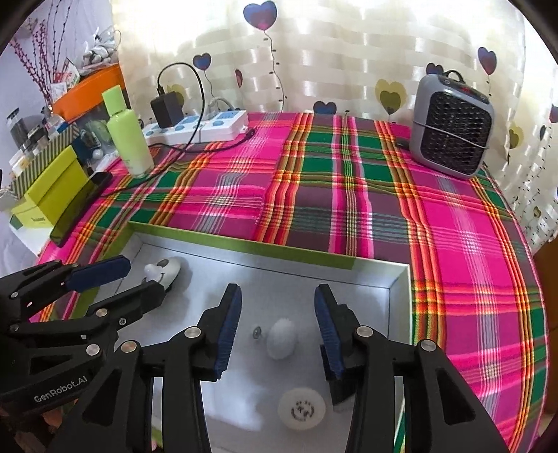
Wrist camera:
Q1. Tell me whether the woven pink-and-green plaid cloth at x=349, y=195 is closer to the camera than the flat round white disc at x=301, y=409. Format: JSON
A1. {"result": false}

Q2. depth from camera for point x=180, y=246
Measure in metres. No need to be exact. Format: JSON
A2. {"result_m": 0.18}

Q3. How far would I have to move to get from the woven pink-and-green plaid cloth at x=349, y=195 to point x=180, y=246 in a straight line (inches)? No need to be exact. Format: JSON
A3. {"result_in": 7}

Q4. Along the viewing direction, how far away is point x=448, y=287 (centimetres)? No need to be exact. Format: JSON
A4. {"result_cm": 14}

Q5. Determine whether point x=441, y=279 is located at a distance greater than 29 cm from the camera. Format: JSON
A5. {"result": false}

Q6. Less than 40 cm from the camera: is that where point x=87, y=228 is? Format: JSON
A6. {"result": true}

